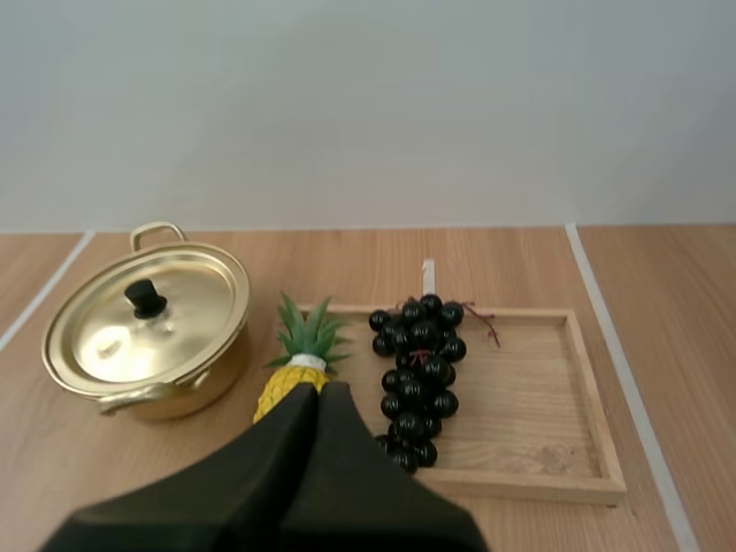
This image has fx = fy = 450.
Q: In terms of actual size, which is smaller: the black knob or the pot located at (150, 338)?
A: the black knob
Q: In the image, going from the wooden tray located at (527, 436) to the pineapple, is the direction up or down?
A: up
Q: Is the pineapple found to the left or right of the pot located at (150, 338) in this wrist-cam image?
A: right
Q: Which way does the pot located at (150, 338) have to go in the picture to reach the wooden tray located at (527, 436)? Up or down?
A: down
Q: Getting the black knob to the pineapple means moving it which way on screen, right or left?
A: right
